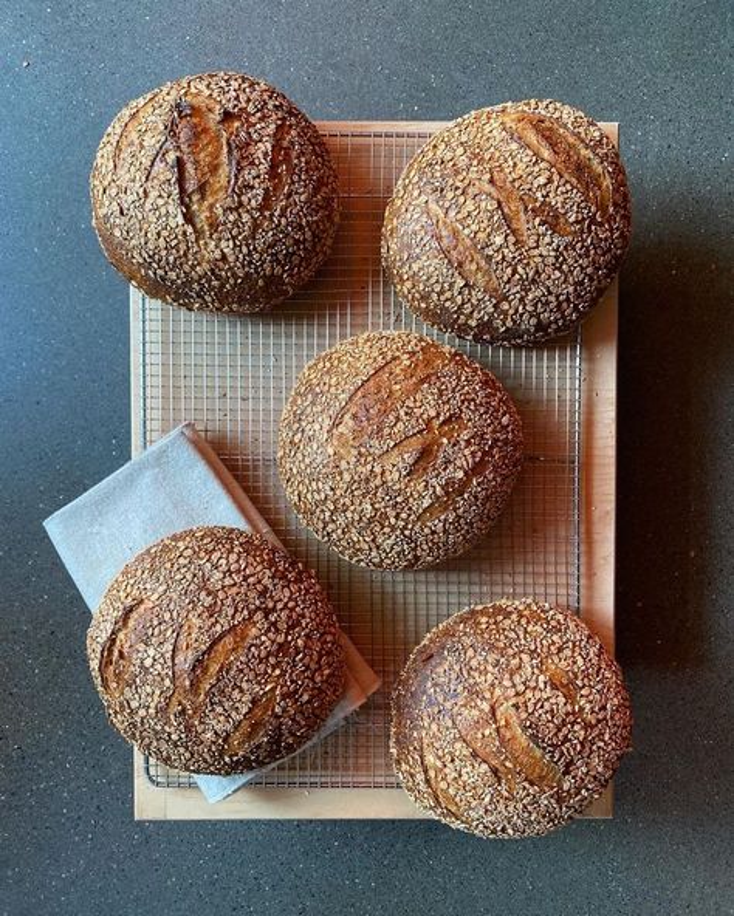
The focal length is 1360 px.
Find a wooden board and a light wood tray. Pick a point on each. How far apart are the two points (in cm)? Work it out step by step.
Wooden board: pixel (589, 525), depth ≈ 119.6 cm
Light wood tray: pixel (384, 605), depth ≈ 121.0 cm
Offset across the image ≈ 19.4 cm
Depth offset = 121.0 − 119.6 = 1.4 cm
Distance = √(offset across the image² + depth offset²) = √(19.4² + 1.4²) = 19.5 cm
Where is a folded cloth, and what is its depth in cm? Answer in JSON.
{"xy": [161, 512], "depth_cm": 119.2}
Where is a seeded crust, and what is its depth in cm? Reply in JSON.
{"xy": [217, 652], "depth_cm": 107.4}
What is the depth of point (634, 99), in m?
1.33
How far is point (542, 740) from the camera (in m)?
1.08
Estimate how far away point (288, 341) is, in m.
1.21
